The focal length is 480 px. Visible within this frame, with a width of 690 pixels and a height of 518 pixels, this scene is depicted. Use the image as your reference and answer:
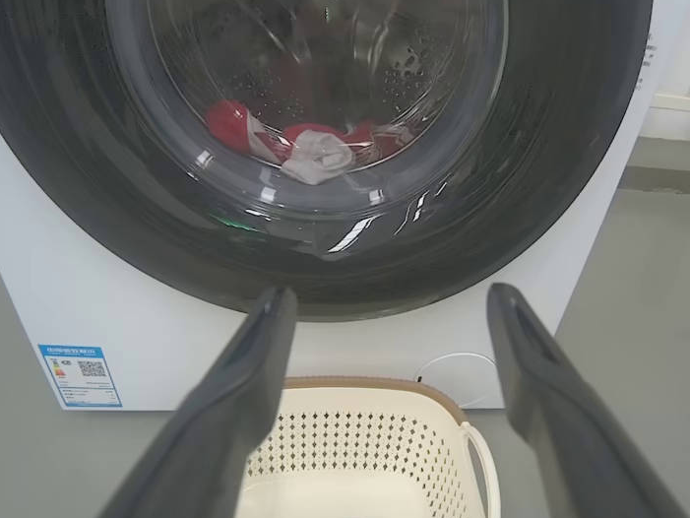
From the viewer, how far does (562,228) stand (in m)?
0.46

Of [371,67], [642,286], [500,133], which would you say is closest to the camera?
[500,133]

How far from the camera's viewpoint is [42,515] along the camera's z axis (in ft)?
1.79

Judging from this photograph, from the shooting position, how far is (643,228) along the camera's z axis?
105.3 centimetres

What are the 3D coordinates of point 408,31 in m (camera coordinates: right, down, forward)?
(0.055, -0.197, 0.399)

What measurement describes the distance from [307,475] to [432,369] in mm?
188

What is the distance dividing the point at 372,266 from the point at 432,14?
8.71 inches

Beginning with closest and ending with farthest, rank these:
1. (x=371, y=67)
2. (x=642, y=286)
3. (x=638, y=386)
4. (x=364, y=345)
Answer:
(x=371, y=67)
(x=364, y=345)
(x=638, y=386)
(x=642, y=286)

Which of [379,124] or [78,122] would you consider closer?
[78,122]

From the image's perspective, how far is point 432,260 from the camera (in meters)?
0.42

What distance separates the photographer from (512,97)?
34.8 cm

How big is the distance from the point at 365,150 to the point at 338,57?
0.10m

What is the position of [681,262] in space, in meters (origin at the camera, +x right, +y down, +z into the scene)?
(0.711, 0.011, 0.950)

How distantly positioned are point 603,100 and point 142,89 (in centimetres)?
36.2

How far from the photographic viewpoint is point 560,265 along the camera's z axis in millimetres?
485

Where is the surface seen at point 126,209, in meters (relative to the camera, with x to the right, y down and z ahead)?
(-0.176, -0.040, 0.402)

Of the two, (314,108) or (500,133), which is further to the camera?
(314,108)

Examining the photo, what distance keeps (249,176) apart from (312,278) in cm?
11.5

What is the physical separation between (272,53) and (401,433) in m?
0.42

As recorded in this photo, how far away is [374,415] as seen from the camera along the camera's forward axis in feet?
1.78

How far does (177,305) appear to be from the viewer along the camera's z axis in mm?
512

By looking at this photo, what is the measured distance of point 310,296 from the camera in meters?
0.45

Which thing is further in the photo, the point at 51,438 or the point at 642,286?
the point at 642,286
